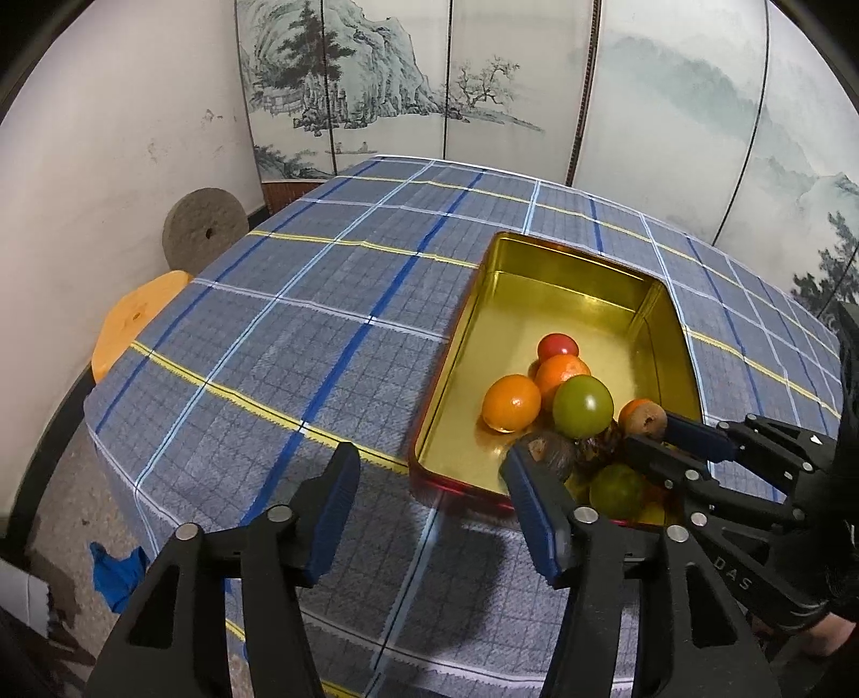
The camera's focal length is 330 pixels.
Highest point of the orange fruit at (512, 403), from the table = 3 cm.
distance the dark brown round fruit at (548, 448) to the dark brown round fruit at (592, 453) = 3 cm.
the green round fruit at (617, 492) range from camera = 15 cm.
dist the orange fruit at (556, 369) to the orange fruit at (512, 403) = 4 cm.
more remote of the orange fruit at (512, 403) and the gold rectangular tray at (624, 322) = The gold rectangular tray.
